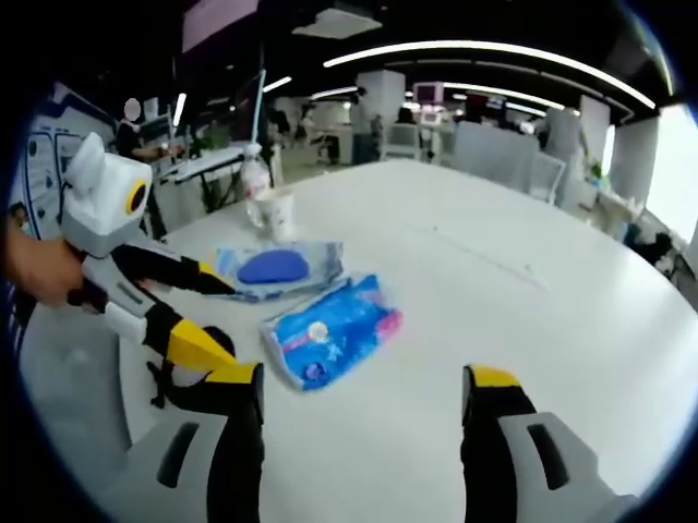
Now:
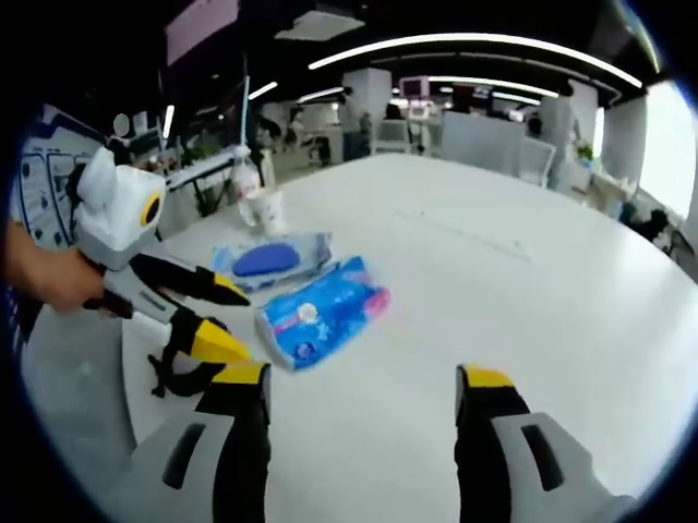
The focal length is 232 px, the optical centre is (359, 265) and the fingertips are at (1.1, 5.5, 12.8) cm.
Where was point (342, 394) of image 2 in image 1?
[351, 417]
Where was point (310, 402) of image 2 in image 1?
[318, 424]
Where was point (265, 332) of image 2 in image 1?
[273, 351]
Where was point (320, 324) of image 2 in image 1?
[330, 344]
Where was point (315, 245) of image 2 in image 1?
[326, 256]
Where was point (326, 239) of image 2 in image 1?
[337, 250]
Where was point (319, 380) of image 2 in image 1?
[328, 402]
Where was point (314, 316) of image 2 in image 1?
[324, 336]
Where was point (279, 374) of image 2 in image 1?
[286, 392]
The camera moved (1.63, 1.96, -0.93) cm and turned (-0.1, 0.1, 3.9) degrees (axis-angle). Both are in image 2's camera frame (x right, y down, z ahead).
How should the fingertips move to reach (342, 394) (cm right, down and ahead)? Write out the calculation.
Match in image 1: (351, 417)
Lens distortion: too large to triangulate
Depth by eye ≈ 17.9 cm
Right of the camera ≈ -1.5 cm
Down from the camera ≈ 11.3 cm
From the fingertips = (right, down, depth) - fingertips = (-1.5, 11.3, 17.9) - (1.1, 5.5, 12.8) = (-2.6, 5.8, 5.1) cm
Between the fingers? no
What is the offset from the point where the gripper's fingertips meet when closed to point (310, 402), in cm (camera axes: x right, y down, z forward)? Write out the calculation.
Match in image 1: (318, 424)
Lens distortion: too large to triangulate
Depth by eye ≈ 17.3 cm
Right of the camera ≈ -4.3 cm
Down from the camera ≈ 12.0 cm
From the fingertips = (right, down, depth) - fingertips = (-4.3, 12.0, 17.3) - (1.1, 5.5, 12.8) = (-5.4, 6.5, 4.5) cm
Between the fingers? no
